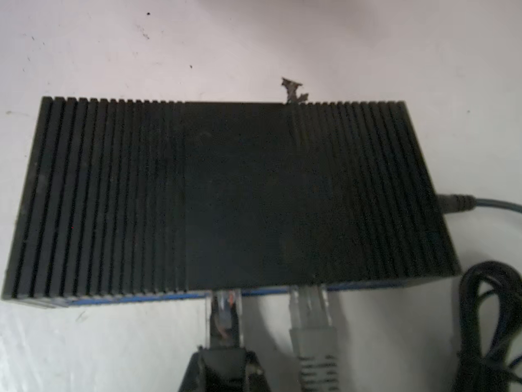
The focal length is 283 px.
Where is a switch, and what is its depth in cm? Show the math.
Position in the image: (228, 196)
Edges: (21, 198), (438, 198)
Size in pixels = 438 - 21 = 417 px
Real size: about 14.7 cm
Depth = focal length * real size / size in pixels = 283 * 14.7 / 417 = 10.0 cm
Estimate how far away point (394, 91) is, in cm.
15.4
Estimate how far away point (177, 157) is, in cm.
10.8
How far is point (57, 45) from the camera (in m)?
0.14
